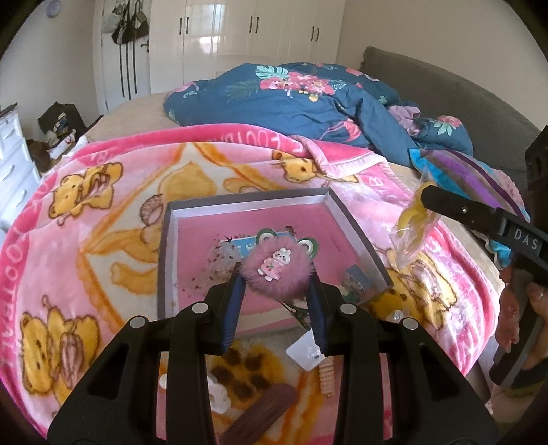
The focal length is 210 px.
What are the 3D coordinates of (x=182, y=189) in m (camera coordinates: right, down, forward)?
(-0.188, -0.058, 0.400)

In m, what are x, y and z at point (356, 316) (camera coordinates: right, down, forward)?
(0.031, 0.038, 0.070)

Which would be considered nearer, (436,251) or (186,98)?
(436,251)

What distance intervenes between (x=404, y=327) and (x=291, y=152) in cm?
50.7

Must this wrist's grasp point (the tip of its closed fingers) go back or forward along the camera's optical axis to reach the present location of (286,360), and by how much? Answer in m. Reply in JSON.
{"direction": "forward", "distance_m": 0.074}

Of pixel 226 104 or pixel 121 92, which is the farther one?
pixel 121 92

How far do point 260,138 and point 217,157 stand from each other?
11.7cm

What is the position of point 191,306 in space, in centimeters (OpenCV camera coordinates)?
(-3.4, 3.6, 7.7)

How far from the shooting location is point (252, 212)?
1.235ft

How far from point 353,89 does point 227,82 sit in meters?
0.397

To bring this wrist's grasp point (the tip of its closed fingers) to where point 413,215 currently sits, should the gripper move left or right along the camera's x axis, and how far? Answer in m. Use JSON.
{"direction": "right", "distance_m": 0.112}

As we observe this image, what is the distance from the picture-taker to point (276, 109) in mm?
511

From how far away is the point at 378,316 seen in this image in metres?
0.256

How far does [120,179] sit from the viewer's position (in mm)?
396

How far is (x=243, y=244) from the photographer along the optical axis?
321mm

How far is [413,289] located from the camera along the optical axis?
0.285m

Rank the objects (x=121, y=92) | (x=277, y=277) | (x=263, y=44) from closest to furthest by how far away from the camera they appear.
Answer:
1. (x=277, y=277)
2. (x=263, y=44)
3. (x=121, y=92)

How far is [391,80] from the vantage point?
1.339 metres

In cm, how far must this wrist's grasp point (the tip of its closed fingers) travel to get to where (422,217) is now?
12.5

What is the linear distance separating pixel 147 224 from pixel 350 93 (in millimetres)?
639

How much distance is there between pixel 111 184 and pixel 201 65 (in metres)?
2.269

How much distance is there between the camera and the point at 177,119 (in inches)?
26.39

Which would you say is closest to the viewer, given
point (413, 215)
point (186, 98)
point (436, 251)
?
point (413, 215)

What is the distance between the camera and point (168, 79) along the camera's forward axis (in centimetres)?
182.1

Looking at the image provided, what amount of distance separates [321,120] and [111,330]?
689mm

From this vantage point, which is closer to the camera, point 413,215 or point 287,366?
point 413,215

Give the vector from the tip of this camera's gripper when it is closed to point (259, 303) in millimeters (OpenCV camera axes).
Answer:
(-18, 75, 127)
